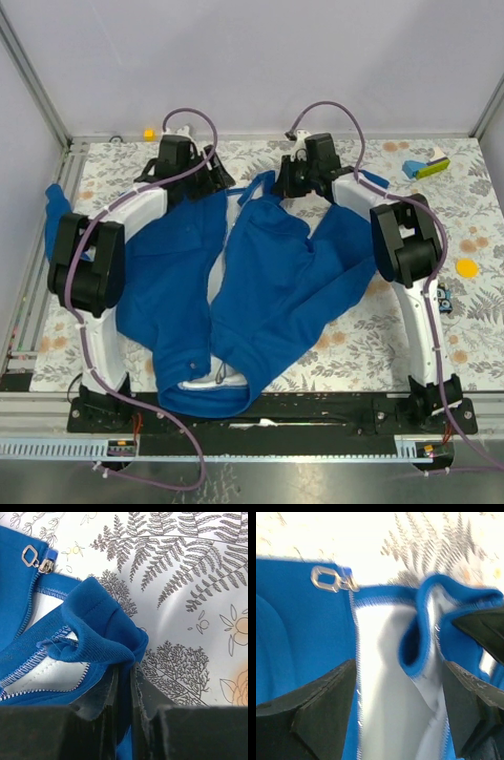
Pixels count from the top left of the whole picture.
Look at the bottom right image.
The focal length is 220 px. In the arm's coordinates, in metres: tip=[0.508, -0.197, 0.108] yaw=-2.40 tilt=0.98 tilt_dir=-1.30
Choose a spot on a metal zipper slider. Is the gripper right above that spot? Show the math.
Metal zipper slider: at (329, 579)
Going straight down, the gripper lands at: (350, 654)
Error right in the picture ~ -0.020 m
Error up in the picture ~ 0.071 m
Picture right, in the arm's axes = (cos(yaw), sin(yaw)) = (cos(-2.40), sin(-2.40)) = (-0.737, -0.675)
Picture up, in the arm's axes = (-sin(yaw), cos(yaw)) = (0.675, -0.737)
Move = error right * picture right + error up * picture up = -0.020 * (-0.737, -0.675) + 0.071 * (0.675, -0.737) = (0.063, -0.039) m
Goal = tip + move = (0.508, -0.197) + (0.063, -0.039) = (0.571, -0.236) m
Length of the move = sqrt(0.063**2 + (-0.039)**2) = 0.074 m
Lined up (within 0.02 m)? 0.074 >= 0.02, so no
